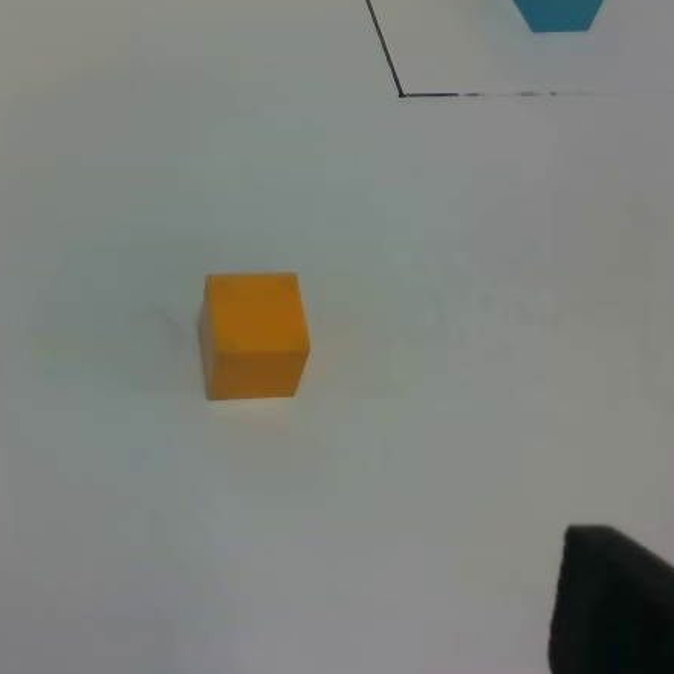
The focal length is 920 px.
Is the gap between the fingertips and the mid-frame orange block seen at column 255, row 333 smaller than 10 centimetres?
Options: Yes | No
No
